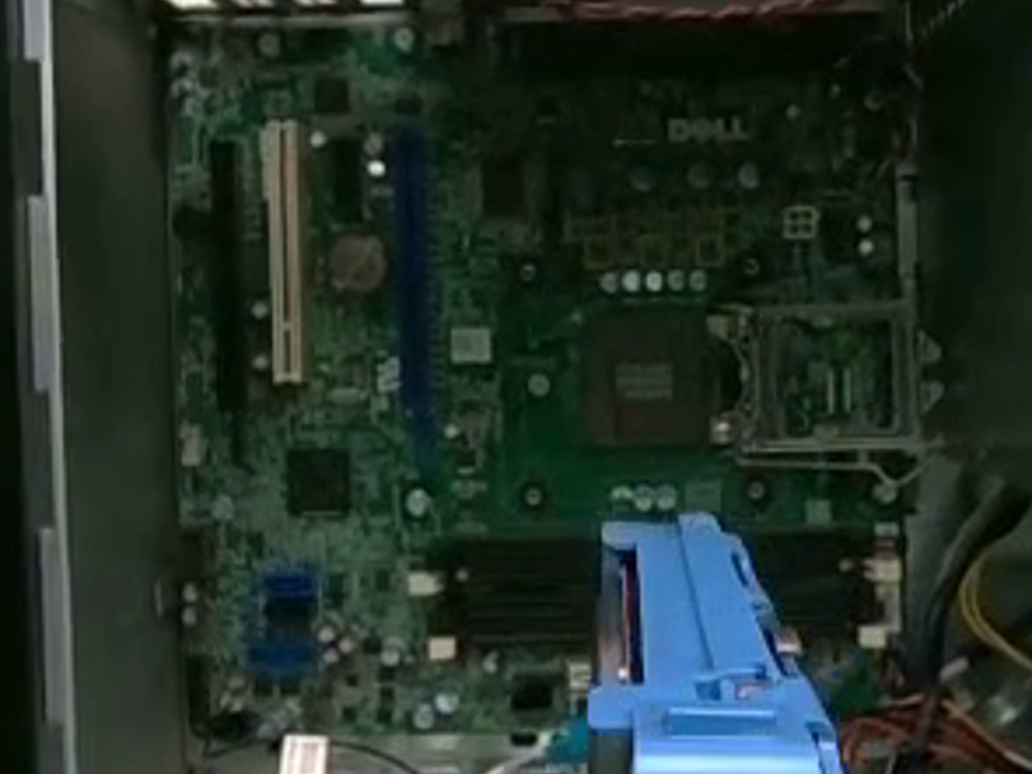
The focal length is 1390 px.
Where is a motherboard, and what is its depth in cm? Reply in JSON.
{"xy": [519, 285], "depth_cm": 46.5}
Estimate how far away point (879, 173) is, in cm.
46.4
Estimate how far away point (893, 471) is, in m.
0.467
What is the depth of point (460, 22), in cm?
44.3
